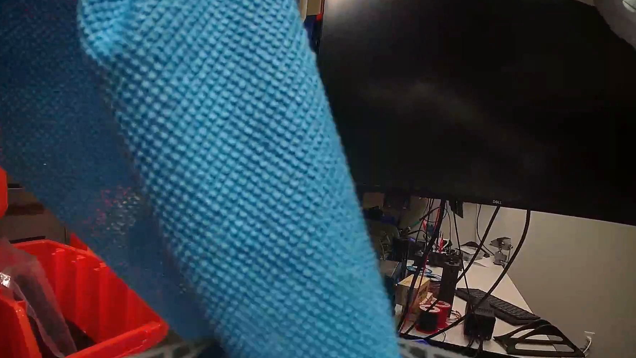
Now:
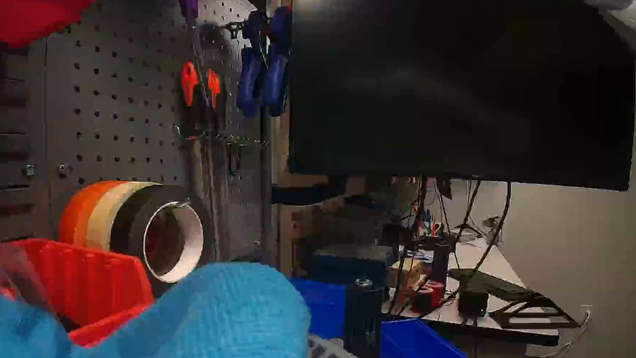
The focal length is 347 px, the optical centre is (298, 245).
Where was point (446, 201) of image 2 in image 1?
[458, 220]
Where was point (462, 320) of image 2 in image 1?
[468, 343]
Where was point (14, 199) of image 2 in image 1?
[25, 197]
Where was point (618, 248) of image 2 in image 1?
[625, 277]
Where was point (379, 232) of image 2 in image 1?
[388, 246]
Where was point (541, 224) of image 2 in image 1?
[550, 248]
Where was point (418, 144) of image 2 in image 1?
[440, 166]
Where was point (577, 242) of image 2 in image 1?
[584, 268]
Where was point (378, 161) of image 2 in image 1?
[398, 180]
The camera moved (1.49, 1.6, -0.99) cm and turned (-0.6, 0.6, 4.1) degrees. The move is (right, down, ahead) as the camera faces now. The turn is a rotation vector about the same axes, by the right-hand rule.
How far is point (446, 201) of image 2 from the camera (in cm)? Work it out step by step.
In image 1: (458, 220)
Lens distortion: small
Without the rotation = (458, 220) rotated by (0.6, -0.6, -4.1) degrees = (451, 205)
Disparity in x = 451 - 446 = 5 px, too small to triangulate
Depth: about 218.0 cm
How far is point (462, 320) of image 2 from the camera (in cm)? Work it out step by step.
In image 1: (468, 343)
Lens distortion: small
Without the rotation = (468, 343) rotated by (0.6, -0.6, -4.1) degrees = (469, 326)
Disparity in x = 469 - 462 = 7 px, too small to triangulate
Depth: about 91.9 cm
